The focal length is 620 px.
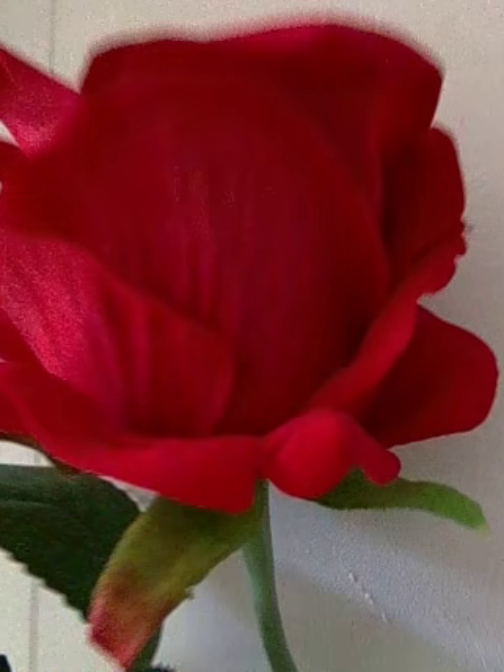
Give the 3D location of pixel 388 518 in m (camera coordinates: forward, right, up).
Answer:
(0.124, 0.028, -0.038)

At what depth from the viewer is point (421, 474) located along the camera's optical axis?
0.122m

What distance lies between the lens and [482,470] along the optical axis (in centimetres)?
12.0

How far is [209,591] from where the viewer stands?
0.130 meters

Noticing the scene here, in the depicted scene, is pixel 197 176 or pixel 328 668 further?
pixel 328 668

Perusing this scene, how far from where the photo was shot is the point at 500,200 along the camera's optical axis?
12.3 cm

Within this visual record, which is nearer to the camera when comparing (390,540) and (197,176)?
(197,176)

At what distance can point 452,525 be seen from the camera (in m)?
0.121

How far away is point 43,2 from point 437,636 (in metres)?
0.163

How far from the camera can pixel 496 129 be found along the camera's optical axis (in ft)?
0.405

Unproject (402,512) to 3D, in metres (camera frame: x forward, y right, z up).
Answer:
(0.123, 0.031, -0.036)

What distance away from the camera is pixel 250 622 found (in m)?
0.128

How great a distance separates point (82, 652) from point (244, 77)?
0.125 meters

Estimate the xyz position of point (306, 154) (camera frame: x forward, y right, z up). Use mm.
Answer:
(70, 6, 20)

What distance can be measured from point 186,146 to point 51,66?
0.095 m

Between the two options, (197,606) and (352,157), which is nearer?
(352,157)

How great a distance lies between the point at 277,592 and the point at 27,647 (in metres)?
0.060

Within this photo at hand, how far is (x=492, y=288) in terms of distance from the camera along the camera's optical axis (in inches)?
4.81

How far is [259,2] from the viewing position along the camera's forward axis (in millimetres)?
135

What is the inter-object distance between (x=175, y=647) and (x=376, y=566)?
4.8 cm
